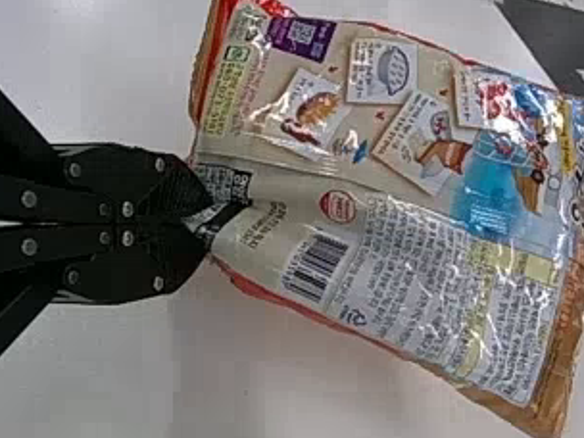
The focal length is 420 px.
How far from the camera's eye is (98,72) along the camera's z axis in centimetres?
31.4

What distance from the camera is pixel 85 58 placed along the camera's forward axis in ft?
1.047

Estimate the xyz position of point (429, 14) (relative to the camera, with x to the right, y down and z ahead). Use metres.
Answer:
(0.170, -0.254, 0.500)

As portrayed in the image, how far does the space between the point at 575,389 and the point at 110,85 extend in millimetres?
370

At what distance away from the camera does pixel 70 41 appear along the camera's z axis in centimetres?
32.6

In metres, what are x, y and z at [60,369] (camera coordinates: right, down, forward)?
(-0.105, 0.069, 0.203)

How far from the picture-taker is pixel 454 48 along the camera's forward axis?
0.462 meters

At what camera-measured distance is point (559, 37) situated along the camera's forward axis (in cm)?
246.6

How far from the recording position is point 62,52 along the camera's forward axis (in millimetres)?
317

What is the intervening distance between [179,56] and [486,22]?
0.419 meters

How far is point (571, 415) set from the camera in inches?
9.01

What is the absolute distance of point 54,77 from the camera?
0.302 meters

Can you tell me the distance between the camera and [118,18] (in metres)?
0.354

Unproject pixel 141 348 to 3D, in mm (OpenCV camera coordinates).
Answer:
(-73, 64, 214)
